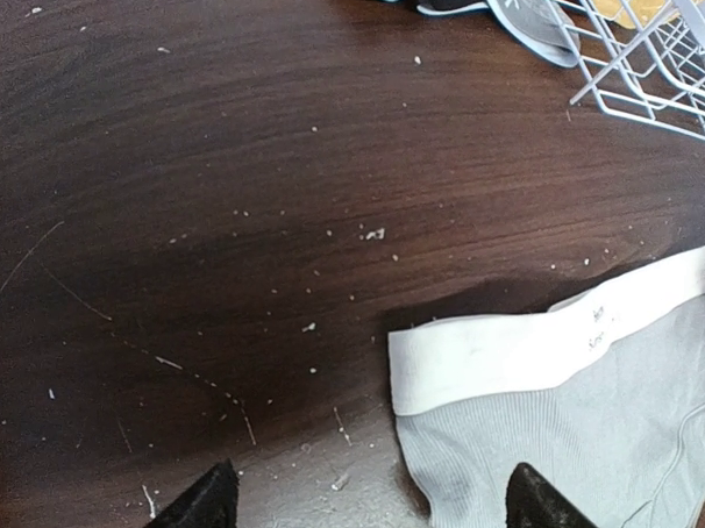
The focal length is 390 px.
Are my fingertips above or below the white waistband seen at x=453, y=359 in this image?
below
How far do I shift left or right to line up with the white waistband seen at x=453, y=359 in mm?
right by 36mm
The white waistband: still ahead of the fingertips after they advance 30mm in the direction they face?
yep
